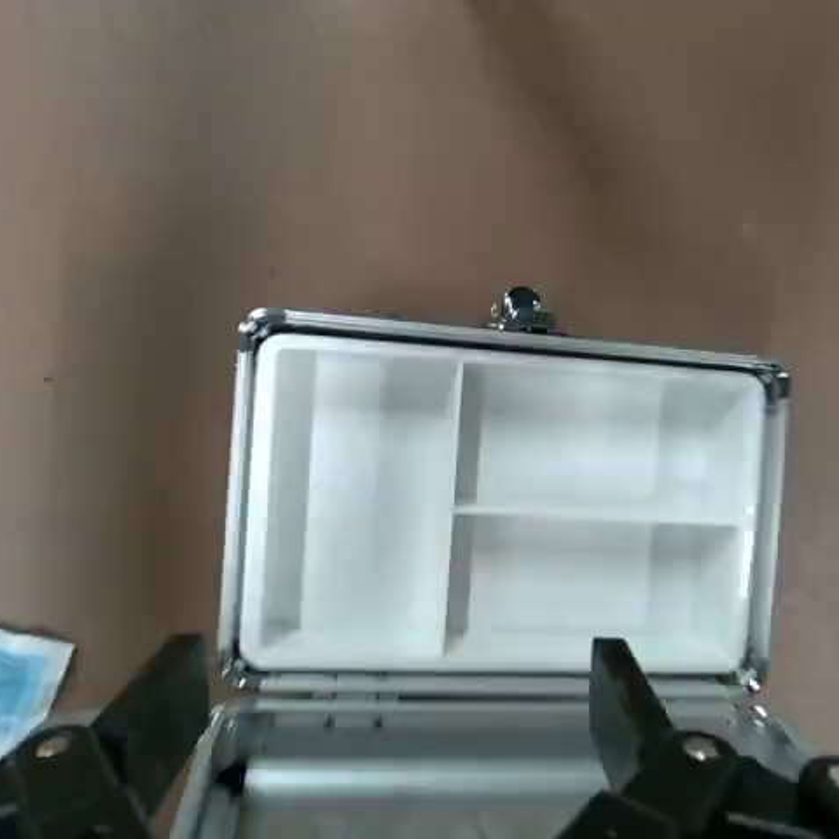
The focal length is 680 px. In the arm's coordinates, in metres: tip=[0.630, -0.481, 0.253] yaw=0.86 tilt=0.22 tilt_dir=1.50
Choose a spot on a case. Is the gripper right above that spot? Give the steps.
Case: at (464, 502)
Where the gripper would land: (364, 536)
Gap right in the image ≈ 0.047 m
Gap up in the image ≈ 0.016 m
Image right, in the arm's axes = (cos(yaw), sin(yaw)) = (cos(0.86), sin(0.86)) = (0.652, 0.758)
Image up, in the arm's axes = (-sin(yaw), cos(yaw)) = (-0.758, 0.652)
Move = gap right × image right + gap up × image up = 0.047 × (0.652, 0.758) + 0.016 × (-0.758, 0.652) = (0.019, 0.046) m
New position = tip + move = (0.630, -0.481) + (0.019, 0.046) = (0.649, -0.435) m
Length of the move = √(0.019² + 0.046²) = 0.050 m
Lined up (within 0.02 m)? 0.050 ≥ 0.02, so no
